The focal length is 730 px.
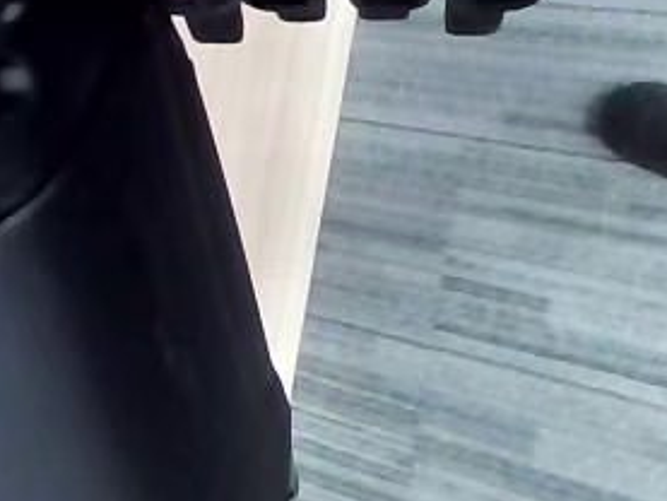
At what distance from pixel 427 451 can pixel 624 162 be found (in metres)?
0.297

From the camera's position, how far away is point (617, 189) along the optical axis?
2.001ft

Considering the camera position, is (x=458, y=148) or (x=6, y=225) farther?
(x=458, y=148)

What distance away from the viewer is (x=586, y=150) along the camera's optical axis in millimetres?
616

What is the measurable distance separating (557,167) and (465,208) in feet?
0.272

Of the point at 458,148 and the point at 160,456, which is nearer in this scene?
the point at 160,456

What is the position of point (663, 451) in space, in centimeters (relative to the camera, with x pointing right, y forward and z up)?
(25.4, 60.8, -15.4)

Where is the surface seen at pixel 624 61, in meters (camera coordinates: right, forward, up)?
(0.236, 0.603, 0.153)

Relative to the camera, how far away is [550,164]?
24.64 inches

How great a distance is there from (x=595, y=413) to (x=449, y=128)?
26.1 centimetres

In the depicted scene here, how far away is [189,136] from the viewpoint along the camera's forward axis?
60mm

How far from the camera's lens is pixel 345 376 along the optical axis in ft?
2.269

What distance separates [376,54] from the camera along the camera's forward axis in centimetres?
67.1

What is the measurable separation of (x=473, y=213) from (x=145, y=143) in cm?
61.1

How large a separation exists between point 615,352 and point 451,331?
0.426 ft

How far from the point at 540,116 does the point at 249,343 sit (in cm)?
59.8

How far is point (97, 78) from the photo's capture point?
1.94 inches

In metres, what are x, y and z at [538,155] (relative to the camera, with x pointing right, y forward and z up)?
(0.172, 0.628, 0.080)

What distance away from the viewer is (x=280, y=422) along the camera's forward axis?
0.255ft

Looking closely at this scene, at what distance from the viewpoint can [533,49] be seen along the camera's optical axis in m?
0.626
